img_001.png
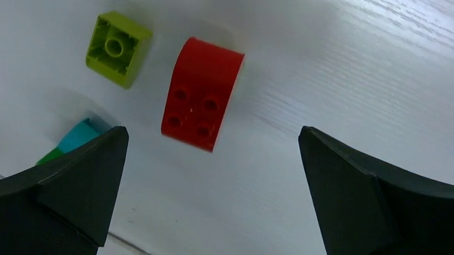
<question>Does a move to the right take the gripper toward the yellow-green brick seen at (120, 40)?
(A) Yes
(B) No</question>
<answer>(B)</answer>
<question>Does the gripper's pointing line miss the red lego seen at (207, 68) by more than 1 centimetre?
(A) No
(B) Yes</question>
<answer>(B)</answer>
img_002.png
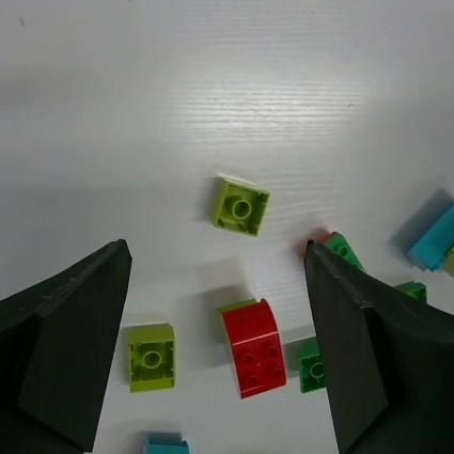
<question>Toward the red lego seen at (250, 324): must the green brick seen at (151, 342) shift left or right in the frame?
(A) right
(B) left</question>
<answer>(A)</answer>
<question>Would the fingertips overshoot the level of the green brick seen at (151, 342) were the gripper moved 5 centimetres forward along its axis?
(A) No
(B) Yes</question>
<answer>(B)</answer>
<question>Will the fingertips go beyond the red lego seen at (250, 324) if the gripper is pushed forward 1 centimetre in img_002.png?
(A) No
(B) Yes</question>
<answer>(A)</answer>
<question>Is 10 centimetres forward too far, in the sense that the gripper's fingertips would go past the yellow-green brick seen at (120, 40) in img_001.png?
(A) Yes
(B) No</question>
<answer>(A)</answer>
